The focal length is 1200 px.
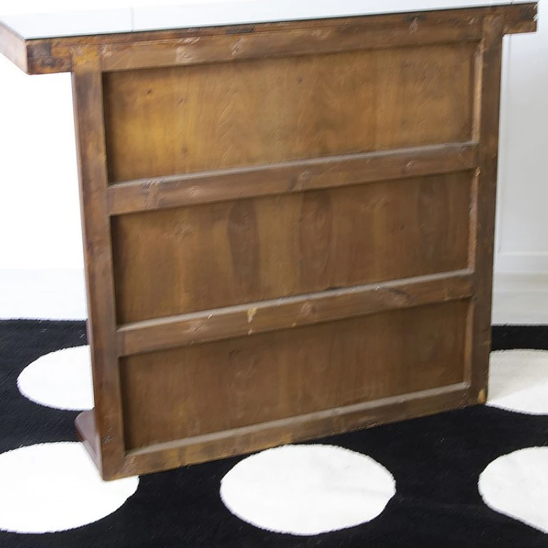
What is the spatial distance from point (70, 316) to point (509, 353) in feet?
4.20

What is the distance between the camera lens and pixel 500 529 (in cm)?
243

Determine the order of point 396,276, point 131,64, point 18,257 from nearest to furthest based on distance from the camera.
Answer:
point 131,64 → point 396,276 → point 18,257

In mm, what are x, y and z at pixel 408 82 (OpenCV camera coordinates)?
(297, -422, 2643)

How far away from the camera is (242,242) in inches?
103

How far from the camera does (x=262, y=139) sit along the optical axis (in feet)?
8.41

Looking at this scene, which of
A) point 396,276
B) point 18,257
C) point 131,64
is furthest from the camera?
point 18,257

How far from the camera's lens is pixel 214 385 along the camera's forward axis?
2.72 m

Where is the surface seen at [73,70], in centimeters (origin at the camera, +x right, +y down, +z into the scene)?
(-39, -39, 233)

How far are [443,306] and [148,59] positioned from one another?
0.97m

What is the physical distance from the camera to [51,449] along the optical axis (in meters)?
2.78

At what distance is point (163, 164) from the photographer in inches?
98.4

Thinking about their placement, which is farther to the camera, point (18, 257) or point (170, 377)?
point (18, 257)

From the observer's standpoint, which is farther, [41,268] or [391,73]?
[41,268]

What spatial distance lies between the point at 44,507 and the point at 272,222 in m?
0.78

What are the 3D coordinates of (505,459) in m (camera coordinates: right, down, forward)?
(0.52, 0.42, 2.71)

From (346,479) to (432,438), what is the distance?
0.28 meters

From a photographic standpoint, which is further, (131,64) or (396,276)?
(396,276)

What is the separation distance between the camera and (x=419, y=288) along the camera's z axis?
9.18 ft

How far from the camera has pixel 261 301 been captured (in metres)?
2.68

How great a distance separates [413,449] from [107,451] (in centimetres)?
70

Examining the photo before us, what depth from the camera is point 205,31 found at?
2405 millimetres

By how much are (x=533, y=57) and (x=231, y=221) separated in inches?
57.5
